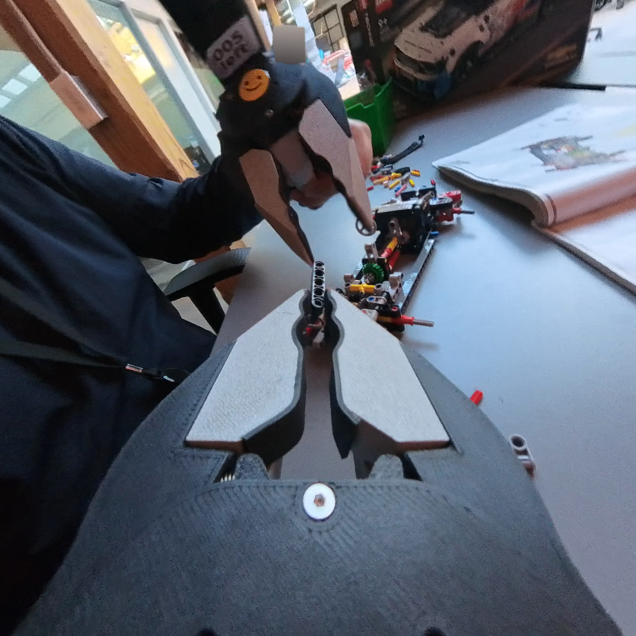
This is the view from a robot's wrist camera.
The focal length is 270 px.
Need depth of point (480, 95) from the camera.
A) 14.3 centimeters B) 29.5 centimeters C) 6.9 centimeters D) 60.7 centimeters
D)
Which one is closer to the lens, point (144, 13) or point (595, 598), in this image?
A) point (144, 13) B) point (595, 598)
B)
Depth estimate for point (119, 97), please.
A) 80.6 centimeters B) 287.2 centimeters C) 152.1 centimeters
A)
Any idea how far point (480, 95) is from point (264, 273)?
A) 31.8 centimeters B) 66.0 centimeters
B)
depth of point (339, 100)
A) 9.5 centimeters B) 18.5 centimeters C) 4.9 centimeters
B)
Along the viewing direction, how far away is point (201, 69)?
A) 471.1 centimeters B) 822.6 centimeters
A)
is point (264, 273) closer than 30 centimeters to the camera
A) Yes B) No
B)
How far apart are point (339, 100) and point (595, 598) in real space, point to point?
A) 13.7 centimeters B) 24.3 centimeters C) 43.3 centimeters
B)
